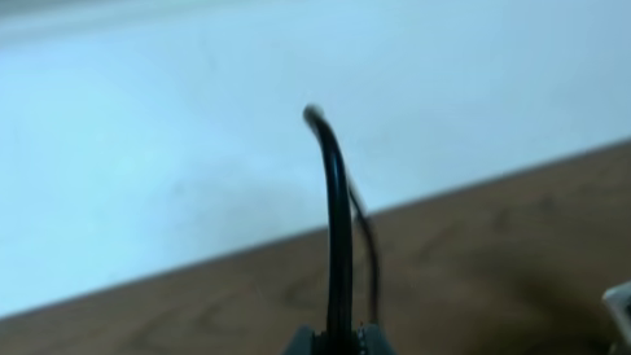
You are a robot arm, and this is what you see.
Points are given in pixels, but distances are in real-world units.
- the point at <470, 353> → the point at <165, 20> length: 487 mm
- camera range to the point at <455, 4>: 462 mm
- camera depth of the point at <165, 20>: 401 mm
